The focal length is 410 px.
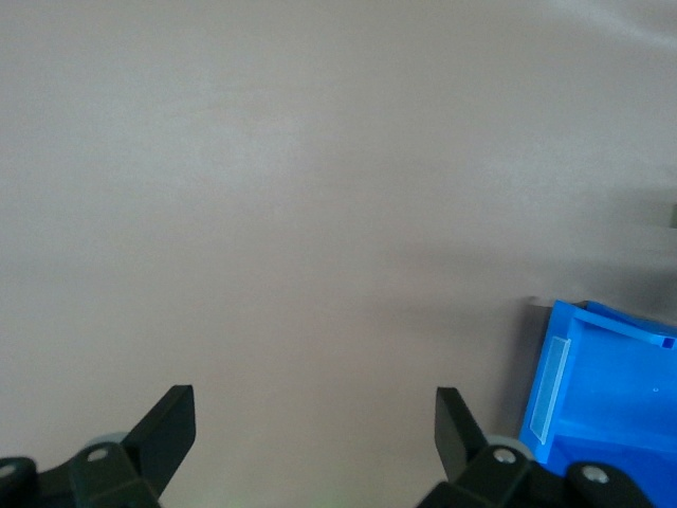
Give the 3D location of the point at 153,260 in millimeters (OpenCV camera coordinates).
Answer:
(-269, 3, 585)

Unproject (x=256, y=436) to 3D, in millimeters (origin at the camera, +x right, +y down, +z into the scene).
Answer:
(-130, 271, 622)

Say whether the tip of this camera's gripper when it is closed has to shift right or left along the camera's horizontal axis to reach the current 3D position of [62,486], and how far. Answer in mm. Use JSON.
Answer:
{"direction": "left", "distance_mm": 60}

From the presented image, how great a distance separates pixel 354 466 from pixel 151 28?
68.5cm

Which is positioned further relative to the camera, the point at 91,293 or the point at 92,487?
the point at 91,293

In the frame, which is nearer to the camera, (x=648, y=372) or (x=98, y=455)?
(x=98, y=455)

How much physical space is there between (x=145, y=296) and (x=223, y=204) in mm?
179

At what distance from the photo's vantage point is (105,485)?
94mm

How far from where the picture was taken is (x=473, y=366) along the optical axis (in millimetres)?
595

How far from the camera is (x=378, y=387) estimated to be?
1.988 ft

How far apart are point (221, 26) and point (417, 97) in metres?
0.275

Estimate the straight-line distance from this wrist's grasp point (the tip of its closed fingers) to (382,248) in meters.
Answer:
0.425

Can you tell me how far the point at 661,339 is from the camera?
433 millimetres

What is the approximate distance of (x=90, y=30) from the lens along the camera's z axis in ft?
1.768

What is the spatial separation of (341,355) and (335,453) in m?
0.158

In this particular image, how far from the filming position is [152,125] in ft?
1.824

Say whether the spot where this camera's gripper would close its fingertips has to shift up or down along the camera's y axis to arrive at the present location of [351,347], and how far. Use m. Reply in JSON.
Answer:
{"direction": "down", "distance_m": 0.068}

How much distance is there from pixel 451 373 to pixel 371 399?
0.404 feet

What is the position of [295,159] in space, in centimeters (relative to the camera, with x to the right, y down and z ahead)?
(-6.3, -13.6, 56.1)

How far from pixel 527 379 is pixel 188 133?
1.943ft

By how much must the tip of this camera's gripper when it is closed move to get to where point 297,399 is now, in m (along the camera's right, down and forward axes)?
(-0.055, 0.148, 0.447)

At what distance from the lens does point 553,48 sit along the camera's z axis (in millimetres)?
538

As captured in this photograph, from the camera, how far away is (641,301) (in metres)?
0.573

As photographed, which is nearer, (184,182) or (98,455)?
(98,455)

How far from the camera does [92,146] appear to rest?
561 mm
